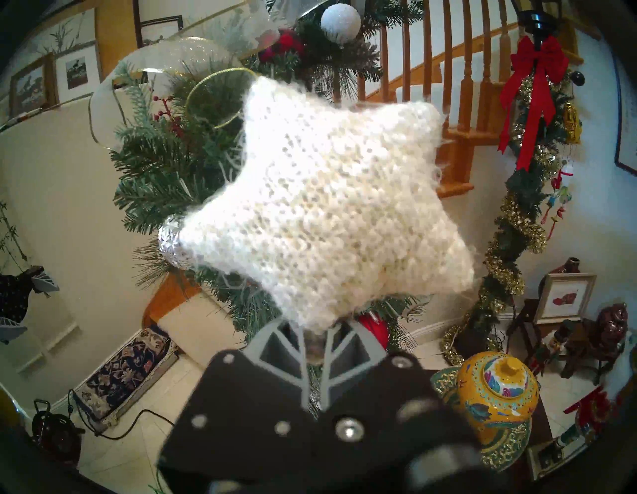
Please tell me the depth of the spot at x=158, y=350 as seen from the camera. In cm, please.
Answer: around 131.6 cm
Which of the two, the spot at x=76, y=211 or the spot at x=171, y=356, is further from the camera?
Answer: the spot at x=171, y=356
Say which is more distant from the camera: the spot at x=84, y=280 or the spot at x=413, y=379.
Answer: the spot at x=84, y=280
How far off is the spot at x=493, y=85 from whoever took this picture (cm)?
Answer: around 75.8 cm
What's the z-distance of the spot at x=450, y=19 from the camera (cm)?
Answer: around 64.2 cm
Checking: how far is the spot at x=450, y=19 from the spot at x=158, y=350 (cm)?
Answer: around 207.6 cm
